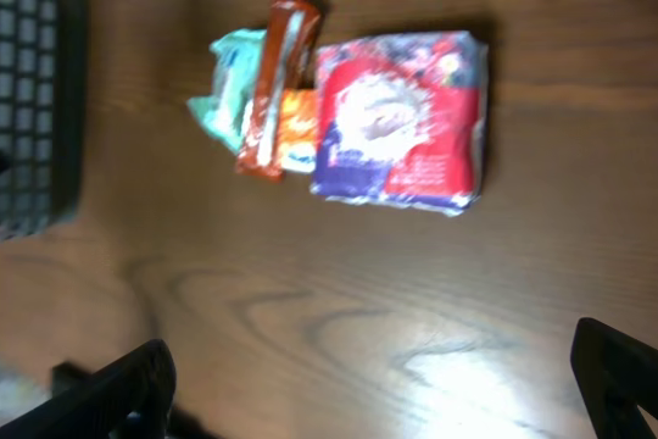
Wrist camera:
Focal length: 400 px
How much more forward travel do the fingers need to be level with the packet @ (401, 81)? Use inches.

8.7

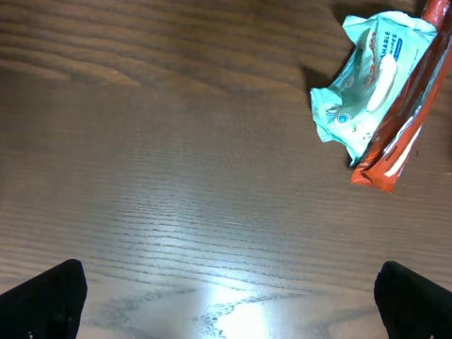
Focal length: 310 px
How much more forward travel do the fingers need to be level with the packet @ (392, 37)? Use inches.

7.0

